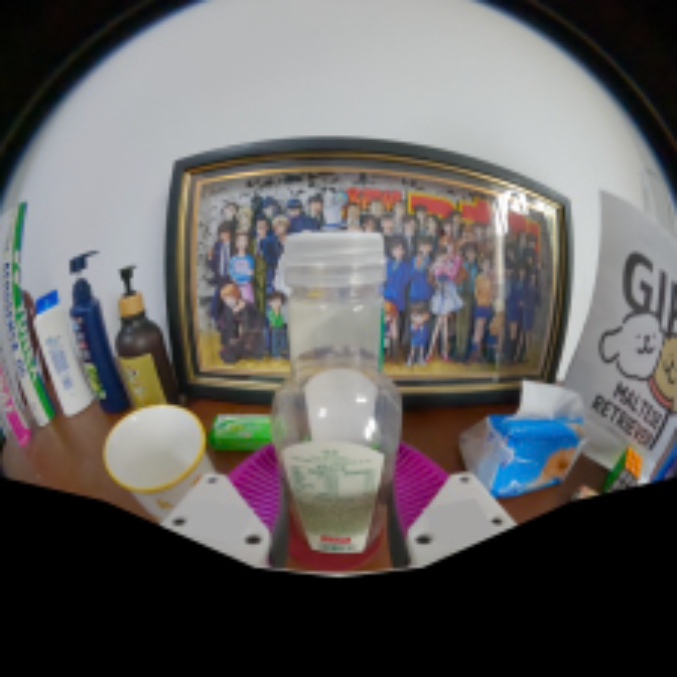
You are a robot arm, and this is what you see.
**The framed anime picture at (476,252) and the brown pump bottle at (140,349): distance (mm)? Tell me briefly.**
roughly 435 millimeters

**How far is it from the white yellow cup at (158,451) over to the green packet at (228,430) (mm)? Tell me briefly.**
Somewhere around 96 millimeters.

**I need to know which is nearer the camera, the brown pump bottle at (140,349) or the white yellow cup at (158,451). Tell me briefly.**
I'd say the white yellow cup.

